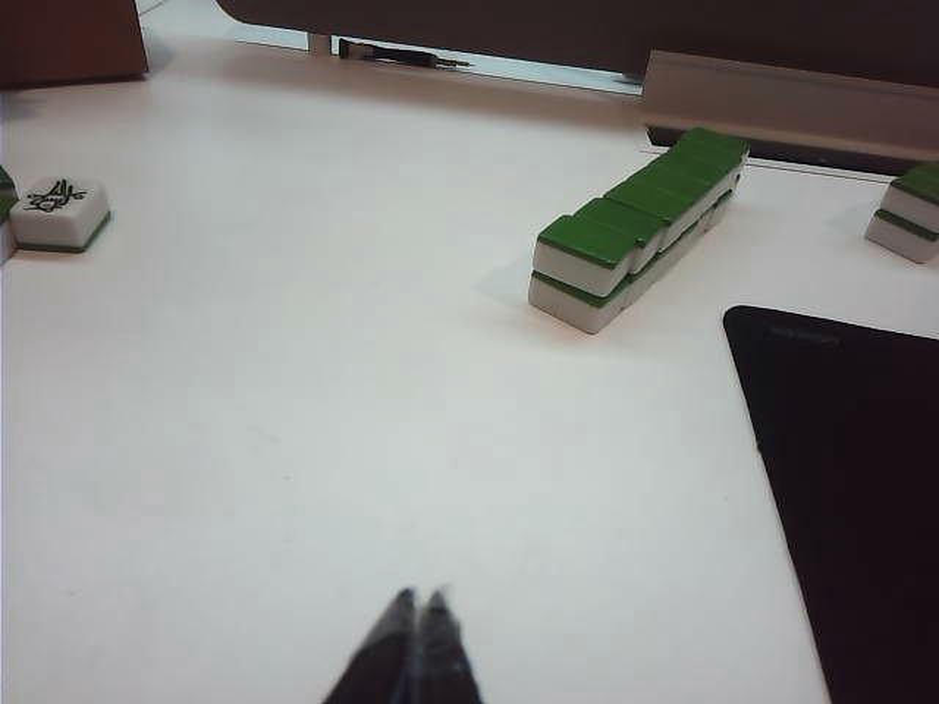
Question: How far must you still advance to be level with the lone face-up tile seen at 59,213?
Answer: About 26.7 cm.

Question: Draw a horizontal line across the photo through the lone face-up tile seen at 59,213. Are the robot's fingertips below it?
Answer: Yes.

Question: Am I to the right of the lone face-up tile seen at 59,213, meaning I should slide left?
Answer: Yes.

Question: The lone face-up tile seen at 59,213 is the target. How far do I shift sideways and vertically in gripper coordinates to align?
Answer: 20.9 cm to the left, 2.3 cm down.

